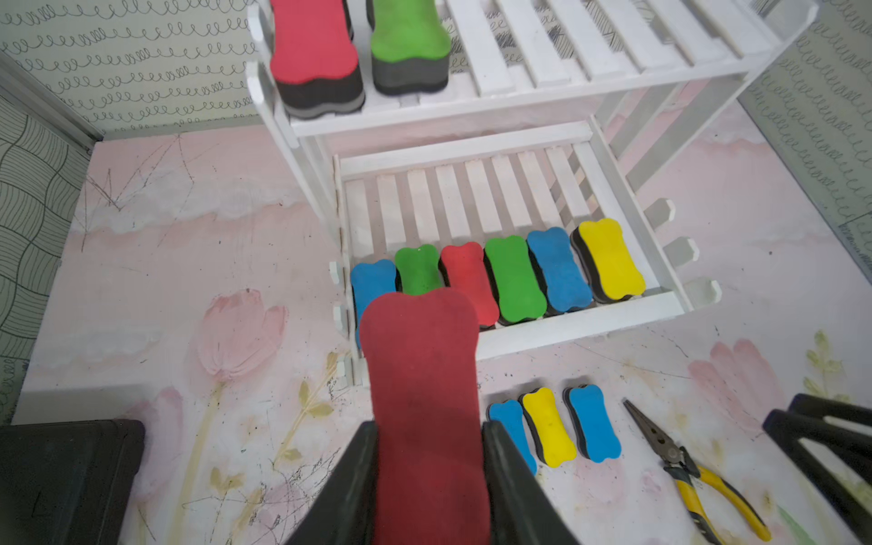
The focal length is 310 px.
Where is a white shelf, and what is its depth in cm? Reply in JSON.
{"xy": [587, 47], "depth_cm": 17.1}
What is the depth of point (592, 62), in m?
0.167
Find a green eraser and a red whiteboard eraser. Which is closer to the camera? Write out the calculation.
Green eraser: pixel (407, 38), depth: about 13.9 cm
Red whiteboard eraser: pixel (420, 373), depth: about 9.4 cm
Comparison: 9.4 < 13.9
Answer: red whiteboard eraser
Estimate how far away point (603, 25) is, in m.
0.197
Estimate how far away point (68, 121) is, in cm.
47.5
